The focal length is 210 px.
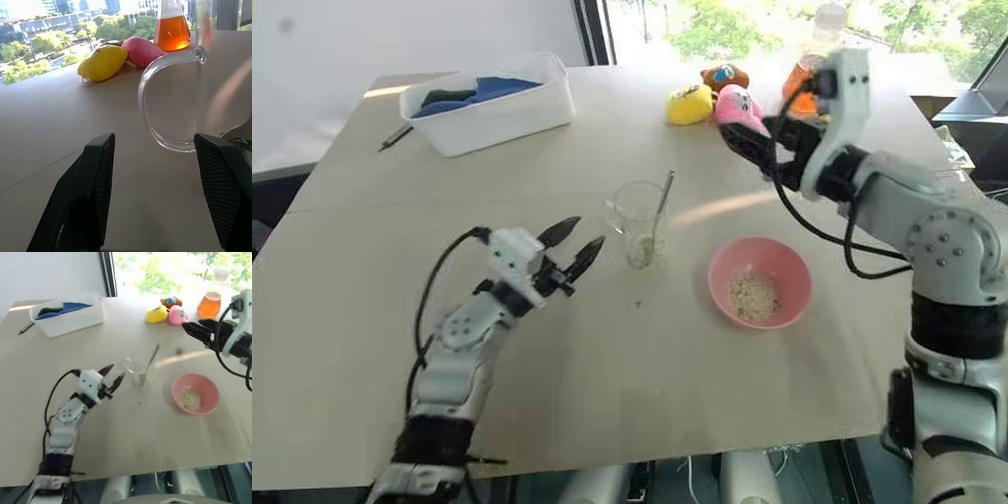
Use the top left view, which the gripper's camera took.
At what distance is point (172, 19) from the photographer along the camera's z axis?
0.443m

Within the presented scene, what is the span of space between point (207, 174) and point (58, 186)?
0.187 ft

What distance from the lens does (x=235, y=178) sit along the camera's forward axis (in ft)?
0.207

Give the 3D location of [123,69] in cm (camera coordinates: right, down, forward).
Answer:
(-0.4, -11.0, 41.5)

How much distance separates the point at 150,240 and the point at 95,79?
0.299m

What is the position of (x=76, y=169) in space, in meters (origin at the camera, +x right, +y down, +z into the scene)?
(-0.016, 0.014, 0.070)

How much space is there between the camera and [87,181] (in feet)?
0.214

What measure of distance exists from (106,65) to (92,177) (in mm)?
317

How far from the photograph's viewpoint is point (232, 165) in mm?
67

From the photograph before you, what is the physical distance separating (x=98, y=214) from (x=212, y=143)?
50 millimetres

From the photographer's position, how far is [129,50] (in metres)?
0.376

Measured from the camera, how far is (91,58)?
0.361 m

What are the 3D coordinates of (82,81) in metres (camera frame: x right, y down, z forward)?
(-0.084, -0.087, 0.412)

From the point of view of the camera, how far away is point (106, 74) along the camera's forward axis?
1.187 feet

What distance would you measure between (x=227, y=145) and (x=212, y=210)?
2.5 cm

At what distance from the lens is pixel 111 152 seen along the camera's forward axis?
0.312 feet

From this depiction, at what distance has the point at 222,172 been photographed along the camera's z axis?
70 mm
